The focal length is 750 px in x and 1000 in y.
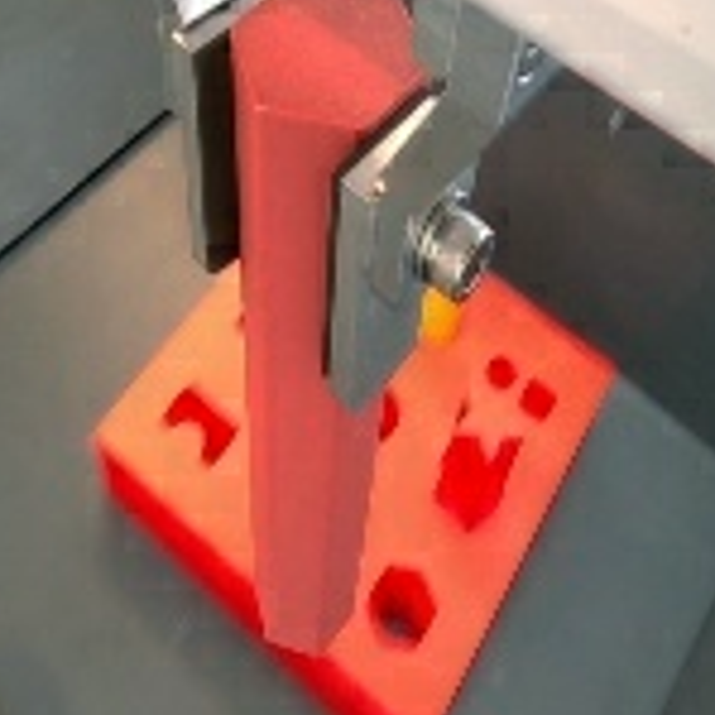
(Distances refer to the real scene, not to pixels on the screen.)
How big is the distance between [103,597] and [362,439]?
309mm

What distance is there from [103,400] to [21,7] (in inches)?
9.87

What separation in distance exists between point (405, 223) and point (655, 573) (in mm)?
428

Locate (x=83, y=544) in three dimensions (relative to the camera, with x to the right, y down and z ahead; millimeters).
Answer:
(-170, 87, 446)

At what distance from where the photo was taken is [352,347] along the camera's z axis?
0.132 metres

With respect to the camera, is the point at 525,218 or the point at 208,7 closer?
the point at 208,7

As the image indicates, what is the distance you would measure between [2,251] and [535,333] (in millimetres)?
389

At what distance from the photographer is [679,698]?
0.439 metres

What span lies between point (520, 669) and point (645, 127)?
252 millimetres

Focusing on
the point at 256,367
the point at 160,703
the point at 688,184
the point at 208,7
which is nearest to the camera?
the point at 208,7

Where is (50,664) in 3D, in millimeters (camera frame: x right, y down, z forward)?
(-178, 134, 408)

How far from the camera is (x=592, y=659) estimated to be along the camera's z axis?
1.485 feet

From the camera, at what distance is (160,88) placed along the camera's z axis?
636 mm

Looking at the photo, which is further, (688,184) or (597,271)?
(597,271)

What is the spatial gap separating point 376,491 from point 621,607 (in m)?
0.165

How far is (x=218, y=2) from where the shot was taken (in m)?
0.136

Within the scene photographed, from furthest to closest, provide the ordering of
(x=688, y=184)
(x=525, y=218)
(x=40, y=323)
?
1. (x=525, y=218)
2. (x=40, y=323)
3. (x=688, y=184)

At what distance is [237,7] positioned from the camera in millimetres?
137

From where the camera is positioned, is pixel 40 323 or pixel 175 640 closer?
pixel 175 640

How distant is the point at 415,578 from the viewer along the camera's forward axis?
0.415m

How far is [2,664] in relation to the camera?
40.4 cm

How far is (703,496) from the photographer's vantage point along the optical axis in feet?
1.692

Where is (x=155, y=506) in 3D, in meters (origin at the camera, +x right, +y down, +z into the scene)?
(-0.118, 0.065, 0.425)
